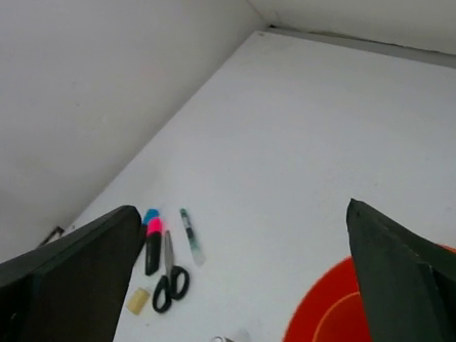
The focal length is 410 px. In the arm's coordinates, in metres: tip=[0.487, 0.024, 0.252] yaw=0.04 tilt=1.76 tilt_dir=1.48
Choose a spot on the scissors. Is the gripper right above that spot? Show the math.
Scissors: pixel (167, 286)
Going straight down, the gripper lands: below the image
Gap right in the image ≈ -0.307 m
Gap up in the image ≈ 0.225 m
Image right, in the arm's axes = (cos(yaw), sin(yaw)) = (cos(0.04), sin(0.04)) = (0.999, 0.040)
Image up, in the arm's axes = (-sin(yaw), cos(yaw)) = (-0.040, 0.999)
Move = gap right × image right + gap up × image up = -0.307 × (0.999, 0.040) + 0.225 × (-0.040, 0.999) = (-0.316, 0.212) m
Goal = tip + move = (0.487, 0.024) + (-0.316, 0.212) = (0.171, 0.236) m
Length of the move = √((-0.316)² + 0.212²) = 0.381 m
Lined up (within 0.02 m)? 0.381 ≥ 0.02, so no
